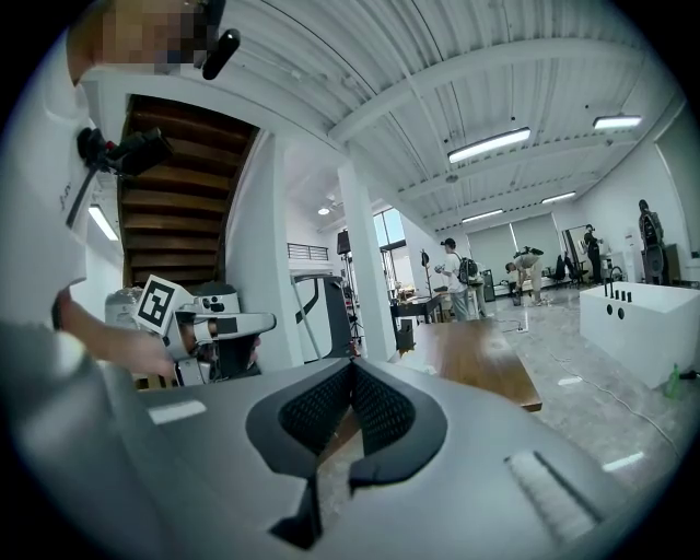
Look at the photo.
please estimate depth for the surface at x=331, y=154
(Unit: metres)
1.57 m
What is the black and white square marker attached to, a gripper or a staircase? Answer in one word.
Gripper
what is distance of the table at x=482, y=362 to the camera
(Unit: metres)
0.53 m
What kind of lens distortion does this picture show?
It has a strong fisheye look, with curved lines and dark corners.
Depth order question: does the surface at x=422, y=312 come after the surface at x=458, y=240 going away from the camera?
no
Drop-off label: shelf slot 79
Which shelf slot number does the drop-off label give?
The label gives shelf slot 79.
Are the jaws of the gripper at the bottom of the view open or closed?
The dark jaws are touching or nearly touching at their tips, so the gripper looks closed.
